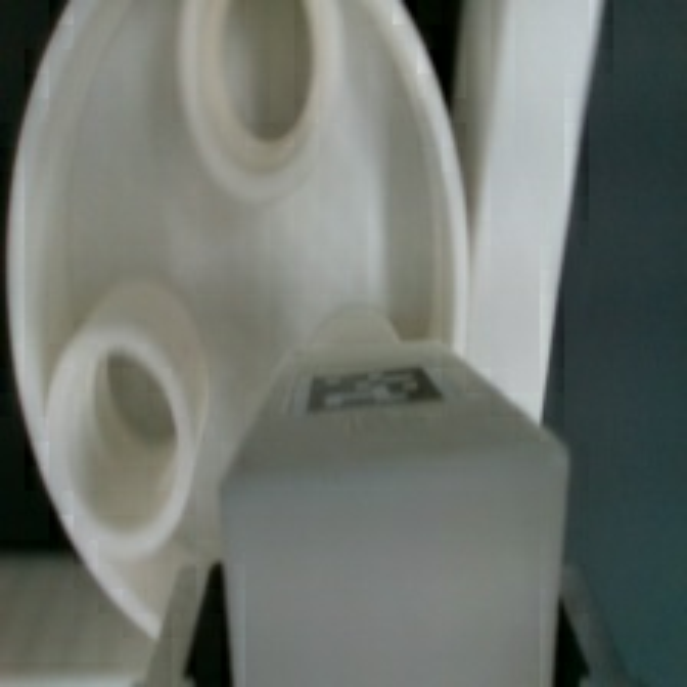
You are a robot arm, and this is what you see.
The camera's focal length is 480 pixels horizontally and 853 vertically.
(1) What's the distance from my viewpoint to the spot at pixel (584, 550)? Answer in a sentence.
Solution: From the viewpoint of this photo, the spot at pixel (584, 550) is 16.2 cm away.
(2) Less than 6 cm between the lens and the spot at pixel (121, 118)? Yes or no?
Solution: no
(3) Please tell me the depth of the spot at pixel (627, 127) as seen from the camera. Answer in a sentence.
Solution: The distance between the lens and the spot at pixel (627, 127) is 13.8 cm.
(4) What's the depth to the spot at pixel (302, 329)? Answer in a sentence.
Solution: The distance from the camera to the spot at pixel (302, 329) is 13.4 cm.
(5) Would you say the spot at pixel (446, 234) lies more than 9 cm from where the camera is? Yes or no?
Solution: yes
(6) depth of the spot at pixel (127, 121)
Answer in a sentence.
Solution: Along the camera's viewing axis, the spot at pixel (127, 121) is 12.0 cm out.
